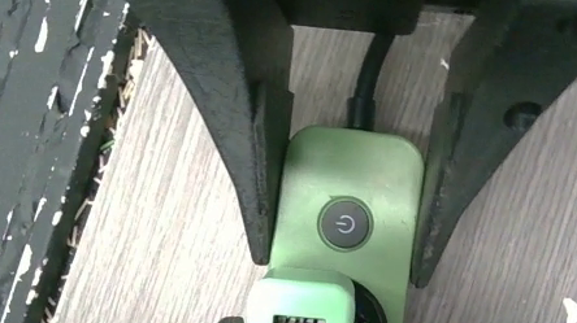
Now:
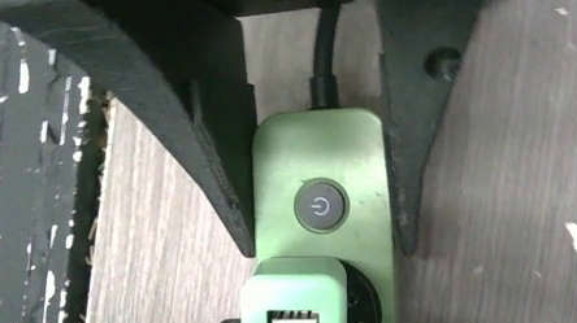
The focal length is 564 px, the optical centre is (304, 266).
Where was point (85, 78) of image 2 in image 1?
[109, 52]
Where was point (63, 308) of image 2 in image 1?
[34, 287]
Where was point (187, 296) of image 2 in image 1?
[175, 299]
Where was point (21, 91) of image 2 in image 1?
[36, 50]
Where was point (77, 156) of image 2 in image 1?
[84, 130]
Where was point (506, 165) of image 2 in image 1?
[518, 231]
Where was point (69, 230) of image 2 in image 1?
[59, 206]
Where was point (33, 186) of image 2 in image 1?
[28, 151]
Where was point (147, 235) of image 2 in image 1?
[144, 228]
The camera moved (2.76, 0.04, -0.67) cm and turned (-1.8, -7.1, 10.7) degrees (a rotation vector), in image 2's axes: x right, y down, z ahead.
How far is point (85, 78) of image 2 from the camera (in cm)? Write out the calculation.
In image 1: (109, 52)
Lens distortion: small
With the camera's turn undone = (109, 52) rotated by (1.8, 7.1, -10.7) degrees = (146, 73)
Parallax in x = 146 - 85 = 61 px
Pixels from centre = 146 - 304 = -158 px
Depth = (focal length * move right - pixels from centre * move ahead) / parallax = (564 * 2.76 - (-158) * (-0.67)) / 61 = (1556.64 - 105.86) / 61 = 1450.78 / 61 = 23.8 cm
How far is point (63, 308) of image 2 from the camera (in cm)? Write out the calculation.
In image 1: (34, 287)
Lens distortion: small
With the camera's turn undone = (34, 287) rotated by (1.8, 7.1, -10.7) degrees = (122, 310)
Parallax in x = 122 - 63 = 59 px
Pixels from centre = 122 - 304 = -182 px
Depth = (focal length * move right - pixels from centre * move ahead) / parallax = (564 * 2.76 - (-182) * (-0.67)) / 59 = (1556.64 - 121.94) / 59 = 1434.7 / 59 = 24.3 cm
